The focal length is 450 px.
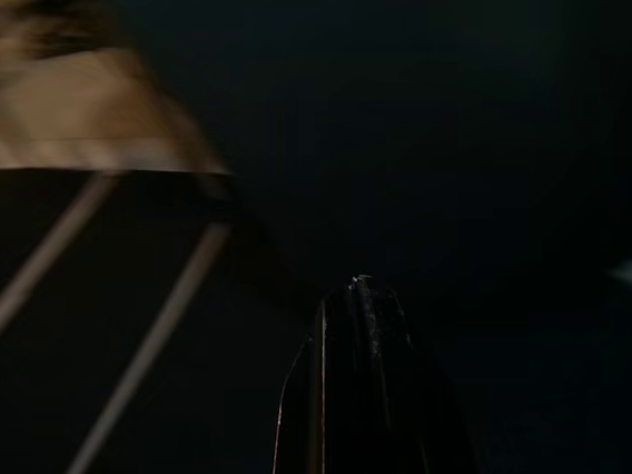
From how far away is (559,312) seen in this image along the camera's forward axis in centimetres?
85.2

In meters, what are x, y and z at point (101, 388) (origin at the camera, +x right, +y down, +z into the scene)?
(-0.466, 0.330, 0.967)

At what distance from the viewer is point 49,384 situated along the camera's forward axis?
1.020 meters

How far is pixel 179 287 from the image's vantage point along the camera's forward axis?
42.24 inches

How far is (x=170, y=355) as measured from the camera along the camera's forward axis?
0.962 m

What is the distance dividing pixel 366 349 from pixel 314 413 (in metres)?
0.017

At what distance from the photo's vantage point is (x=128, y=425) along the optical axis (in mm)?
896

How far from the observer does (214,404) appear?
0.868 metres

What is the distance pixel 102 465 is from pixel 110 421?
82 mm

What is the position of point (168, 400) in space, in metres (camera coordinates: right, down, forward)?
(-0.299, 0.329, 0.902)

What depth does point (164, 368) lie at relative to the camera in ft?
3.107

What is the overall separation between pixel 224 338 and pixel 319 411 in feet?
2.990

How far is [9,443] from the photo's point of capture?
3.135ft

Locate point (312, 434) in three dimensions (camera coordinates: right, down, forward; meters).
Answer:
(-0.001, 0.030, 0.068)

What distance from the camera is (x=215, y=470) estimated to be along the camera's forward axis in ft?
2.638

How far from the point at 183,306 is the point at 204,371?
0.184m
